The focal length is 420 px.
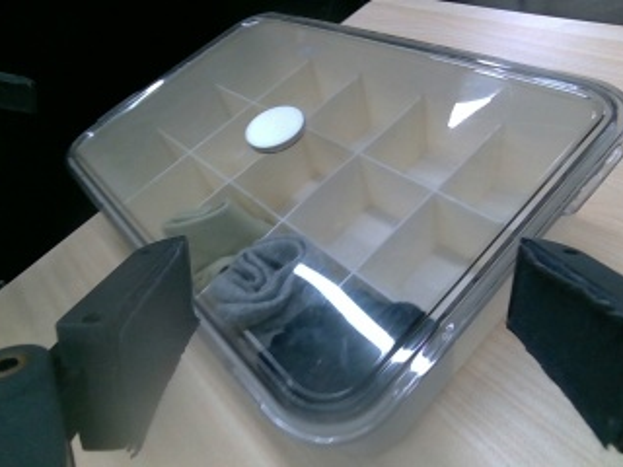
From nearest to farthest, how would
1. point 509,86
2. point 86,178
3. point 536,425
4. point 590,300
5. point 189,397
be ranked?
point 590,300 → point 536,425 → point 509,86 → point 189,397 → point 86,178

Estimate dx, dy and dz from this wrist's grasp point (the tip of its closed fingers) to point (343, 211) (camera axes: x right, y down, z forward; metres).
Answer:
(0.011, -0.021, 0.160)

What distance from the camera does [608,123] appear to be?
0.599 feet

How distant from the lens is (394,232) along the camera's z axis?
0.213m

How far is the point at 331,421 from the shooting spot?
0.141 m

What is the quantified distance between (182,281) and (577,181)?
0.163 m

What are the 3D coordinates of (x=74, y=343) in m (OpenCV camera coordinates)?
(-0.036, 0.017, 0.063)

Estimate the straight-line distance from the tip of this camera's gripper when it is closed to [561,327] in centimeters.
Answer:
5.2

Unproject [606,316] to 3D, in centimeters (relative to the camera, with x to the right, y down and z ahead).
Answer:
(4.7, 1.3, 6.7)

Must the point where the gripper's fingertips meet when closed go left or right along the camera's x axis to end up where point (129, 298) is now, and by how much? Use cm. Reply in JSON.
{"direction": "left", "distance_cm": 3.9}

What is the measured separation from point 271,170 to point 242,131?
5.6 cm

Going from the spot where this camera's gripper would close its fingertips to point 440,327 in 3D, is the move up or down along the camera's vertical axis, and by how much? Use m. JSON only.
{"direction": "down", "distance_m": 0.027}

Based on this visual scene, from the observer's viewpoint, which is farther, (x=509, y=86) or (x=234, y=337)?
(x=509, y=86)

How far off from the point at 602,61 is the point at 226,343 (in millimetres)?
341

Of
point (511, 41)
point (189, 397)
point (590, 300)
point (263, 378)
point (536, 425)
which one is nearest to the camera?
point (590, 300)

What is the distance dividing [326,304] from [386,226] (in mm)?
105

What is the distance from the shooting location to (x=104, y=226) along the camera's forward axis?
0.367 m

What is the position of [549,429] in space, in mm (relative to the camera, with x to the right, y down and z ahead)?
(105, 87, 186)

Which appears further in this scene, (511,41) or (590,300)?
(511,41)

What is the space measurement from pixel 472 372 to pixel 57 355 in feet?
0.634

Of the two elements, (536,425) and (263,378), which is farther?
(536,425)

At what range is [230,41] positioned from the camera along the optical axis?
35.0cm

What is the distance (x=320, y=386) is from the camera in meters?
0.153

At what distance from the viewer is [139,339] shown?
7.0 centimetres

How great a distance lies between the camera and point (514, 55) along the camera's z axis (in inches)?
13.84

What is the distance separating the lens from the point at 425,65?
25.7 cm

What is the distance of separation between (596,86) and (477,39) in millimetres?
214
